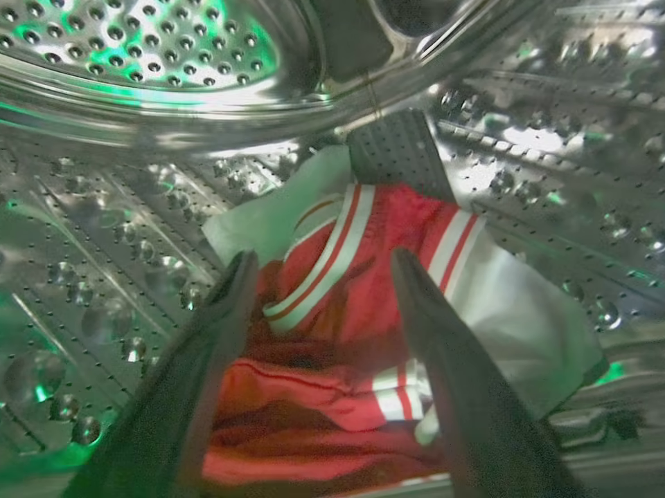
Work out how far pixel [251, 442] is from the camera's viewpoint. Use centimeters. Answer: 13.2 cm
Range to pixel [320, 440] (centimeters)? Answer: 13.3 cm
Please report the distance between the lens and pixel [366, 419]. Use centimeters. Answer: 13.6 cm
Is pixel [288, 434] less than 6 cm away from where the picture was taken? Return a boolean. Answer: false
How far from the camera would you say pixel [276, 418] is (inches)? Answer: 5.5 in
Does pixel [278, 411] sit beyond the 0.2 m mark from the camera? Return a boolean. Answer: false
